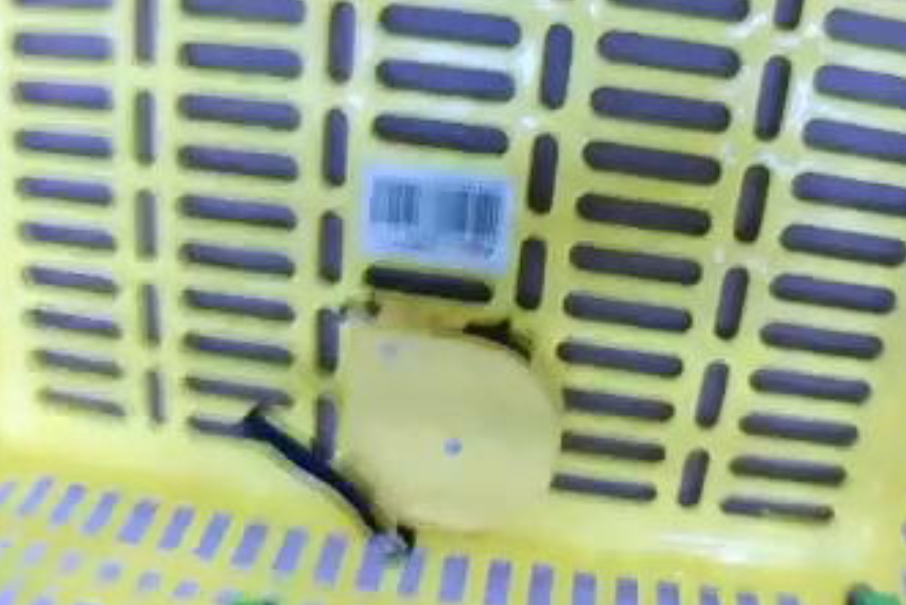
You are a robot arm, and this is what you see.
Prompt: teleop here, will the barcode sticker at (431, 217) fit between the pads at 10 mm open? Answer yes or no.
Response: no

Prompt: Guess the length of the barcode sticker at (431, 217). Report lengths in millimeters. Roughly is fine. Leave out the unit.
Response: 38

Prompt: Give the depth of the barcode sticker at (431, 217) relative to the camera. Report lengths in millimeters. Roughly is fine. Leave out the unit.
Response: 253

